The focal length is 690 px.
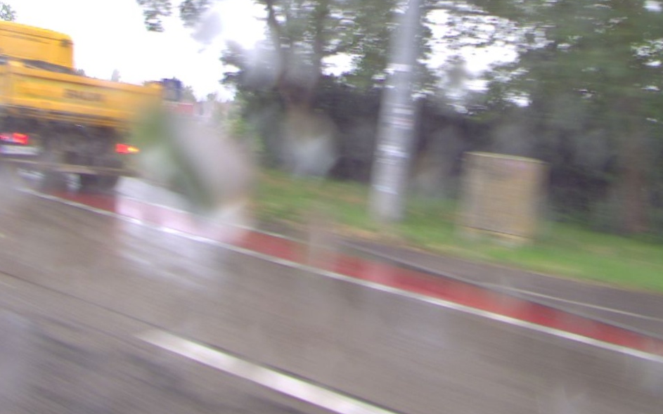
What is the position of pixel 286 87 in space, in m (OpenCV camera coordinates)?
(-1.41, -3.64, 21.77)

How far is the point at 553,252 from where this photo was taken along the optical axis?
1114 centimetres

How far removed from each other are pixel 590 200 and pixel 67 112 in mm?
12484

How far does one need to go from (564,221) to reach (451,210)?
8.97ft

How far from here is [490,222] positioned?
11582 millimetres

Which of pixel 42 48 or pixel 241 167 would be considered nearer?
pixel 42 48

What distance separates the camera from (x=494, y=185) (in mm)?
11524

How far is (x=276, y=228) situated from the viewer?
12.0 metres

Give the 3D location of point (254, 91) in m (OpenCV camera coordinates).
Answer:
(-2.91, -4.25, 26.26)

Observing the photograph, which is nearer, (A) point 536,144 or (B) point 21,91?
(B) point 21,91

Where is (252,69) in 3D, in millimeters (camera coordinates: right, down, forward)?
(-2816, -4767, 24928)

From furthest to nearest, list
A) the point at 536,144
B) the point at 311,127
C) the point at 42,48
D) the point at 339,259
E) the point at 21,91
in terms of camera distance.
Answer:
the point at 311,127, the point at 536,144, the point at 42,48, the point at 21,91, the point at 339,259

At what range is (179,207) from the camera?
1270 cm

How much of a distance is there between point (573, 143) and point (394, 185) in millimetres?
8552

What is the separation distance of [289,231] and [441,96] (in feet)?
35.0

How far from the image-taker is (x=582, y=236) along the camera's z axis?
517 inches

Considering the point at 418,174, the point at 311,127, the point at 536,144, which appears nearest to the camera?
the point at 536,144

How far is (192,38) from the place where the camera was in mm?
20936

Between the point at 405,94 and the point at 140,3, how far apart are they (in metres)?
11.7

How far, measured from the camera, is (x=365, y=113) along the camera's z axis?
2138 cm

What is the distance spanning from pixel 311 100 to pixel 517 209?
12.5 meters

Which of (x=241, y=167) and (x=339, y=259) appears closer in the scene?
(x=339, y=259)

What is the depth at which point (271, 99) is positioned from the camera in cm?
2348
